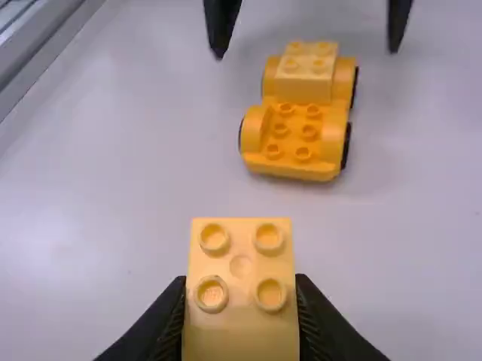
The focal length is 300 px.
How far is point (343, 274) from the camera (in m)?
0.143
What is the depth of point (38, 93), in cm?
28.5
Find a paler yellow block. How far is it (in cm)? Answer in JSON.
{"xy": [242, 310], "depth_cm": 8.2}
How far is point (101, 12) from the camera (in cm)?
36.1
